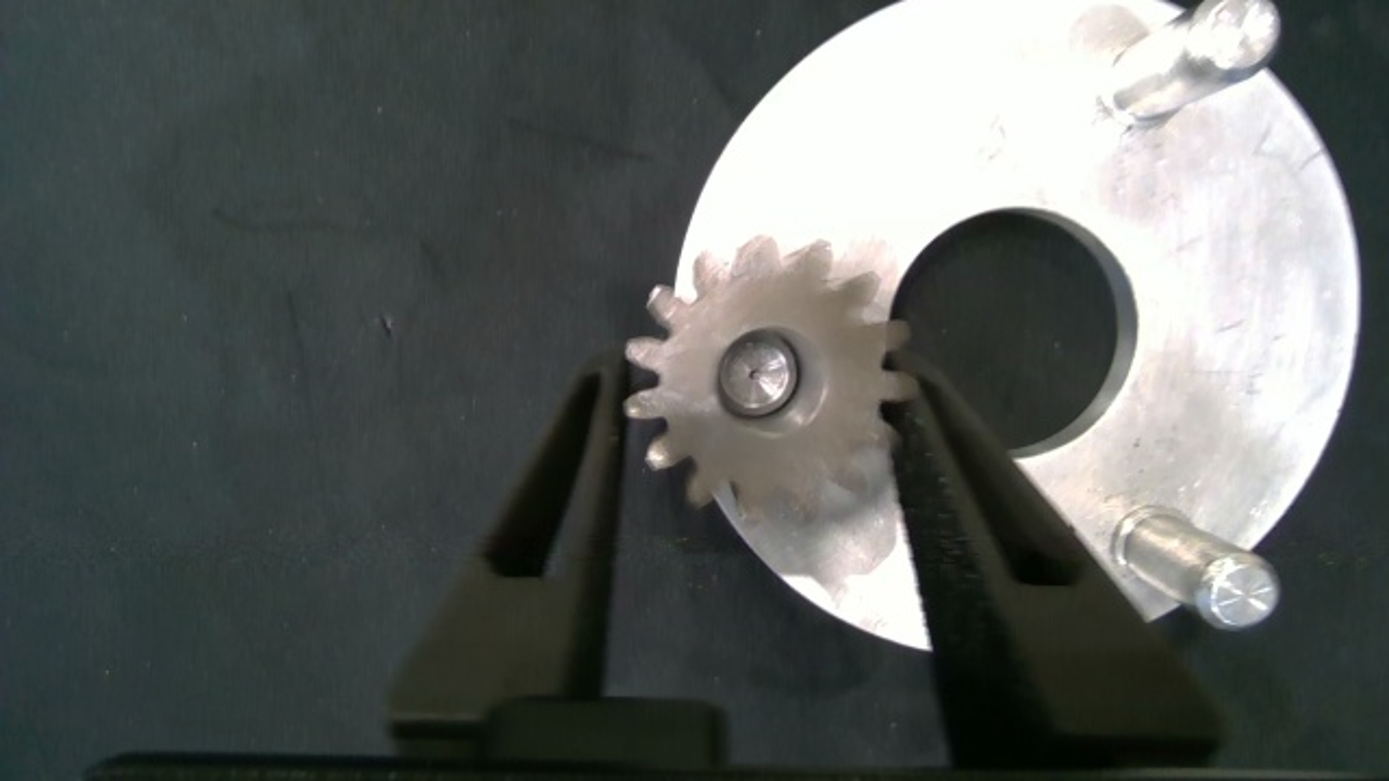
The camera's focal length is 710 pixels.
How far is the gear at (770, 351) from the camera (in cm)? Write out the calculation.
Actual size ≈ 4.1 cm
Edge pixels: (765, 507), (775, 247)
Size in pixels = √((775 − 765)² + (507 − 247)²) = 260 px
Depth = focal length × actual size / size in pixels = 710 × 4.1 / 260 = 11.2 cm
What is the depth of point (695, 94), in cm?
14.2
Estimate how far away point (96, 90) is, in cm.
14.3
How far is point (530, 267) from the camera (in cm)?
14.7
